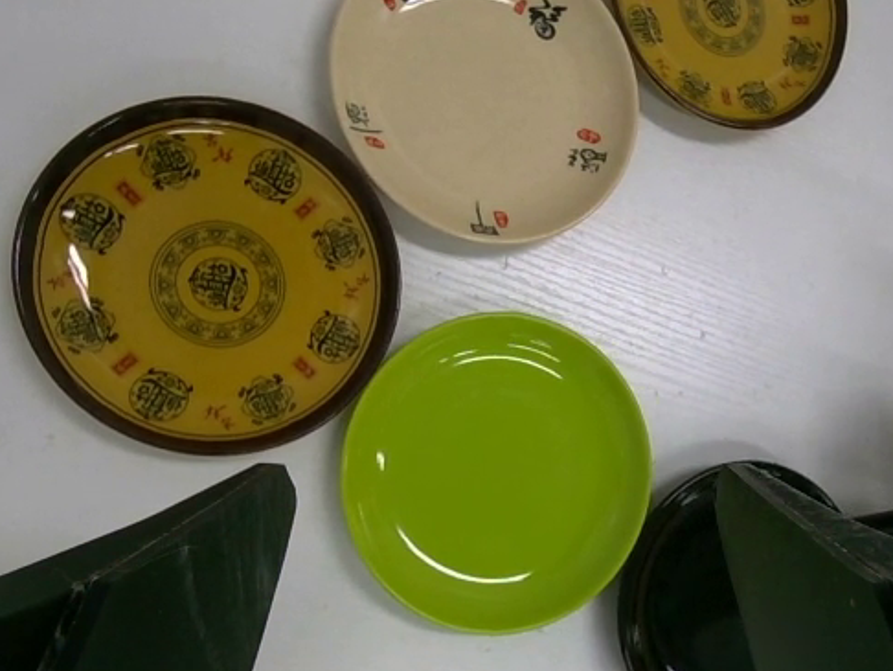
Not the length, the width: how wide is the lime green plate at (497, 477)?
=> About 0.150 meters.
